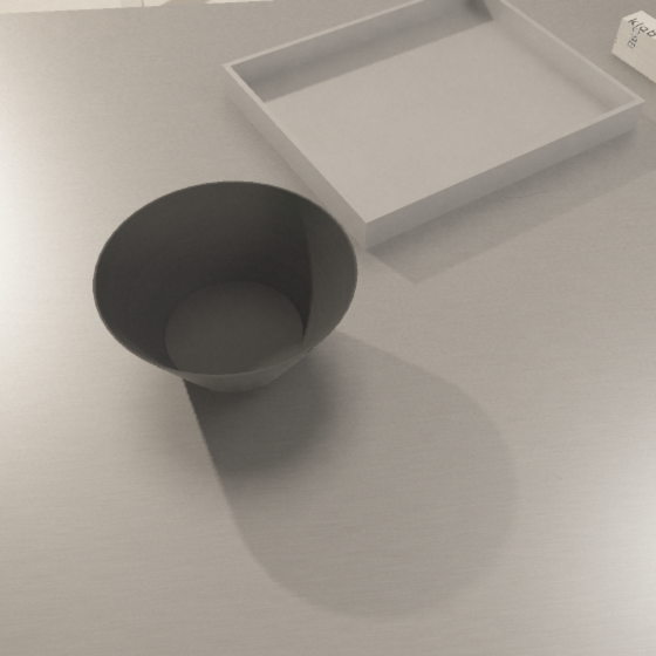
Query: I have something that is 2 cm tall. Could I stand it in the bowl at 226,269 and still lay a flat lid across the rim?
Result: yes
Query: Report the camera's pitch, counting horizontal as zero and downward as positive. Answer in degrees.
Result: 52
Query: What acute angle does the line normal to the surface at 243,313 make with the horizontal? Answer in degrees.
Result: 90
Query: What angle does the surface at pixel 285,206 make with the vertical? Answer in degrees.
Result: 27
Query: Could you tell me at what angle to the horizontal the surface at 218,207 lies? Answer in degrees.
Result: 63
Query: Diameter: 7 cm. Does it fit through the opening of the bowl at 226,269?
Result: yes
